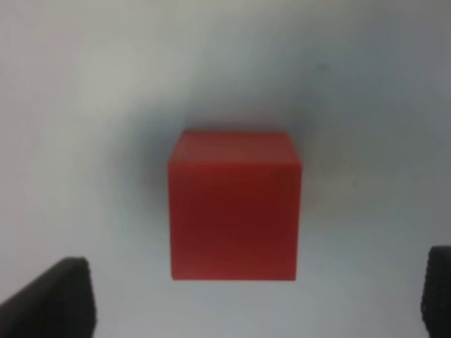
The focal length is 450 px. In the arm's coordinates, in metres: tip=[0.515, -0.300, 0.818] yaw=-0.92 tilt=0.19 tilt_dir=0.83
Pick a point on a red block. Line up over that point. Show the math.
Red block: at (234, 181)
Going straight down, the gripper lands at: (247, 247)
Offset right in the picture ≈ -0.004 m
Offset up in the picture ≈ 0.021 m
Picture right, in the arm's axes = (cos(yaw), sin(yaw)) = (cos(-0.92), sin(-0.92)) = (0.606, -0.796)
Picture up, in the arm's axes = (-sin(yaw), cos(yaw)) = (0.796, 0.606)
Move = offset right × picture right + offset up × picture up = -0.004 × (0.606, -0.796) + 0.021 × (0.796, 0.606) = (0.014, 0.016) m
Target = tip + move = (0.515, -0.300) + (0.014, 0.016) = (0.529, -0.284) m
Length of the move = √(0.014² + 0.016²) = 0.021 m
Lined up already (within 0.02 m)? 0.021 ≥ 0.02, so no
